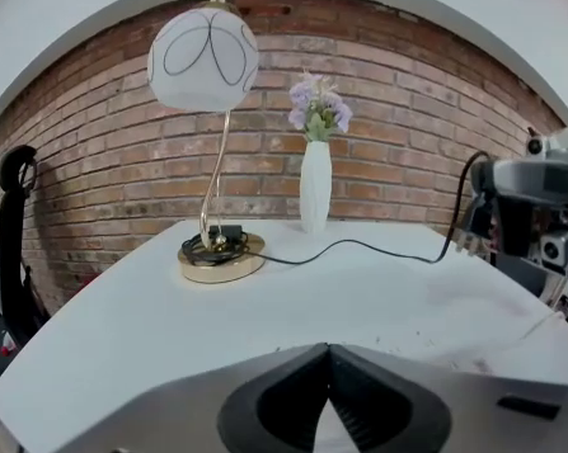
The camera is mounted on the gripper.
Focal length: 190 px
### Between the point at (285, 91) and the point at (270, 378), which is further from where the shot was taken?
the point at (285, 91)

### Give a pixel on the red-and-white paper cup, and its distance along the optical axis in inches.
not in view

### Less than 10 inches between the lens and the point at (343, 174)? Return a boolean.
false

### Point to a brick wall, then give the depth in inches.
(403, 117), 18.7 inches

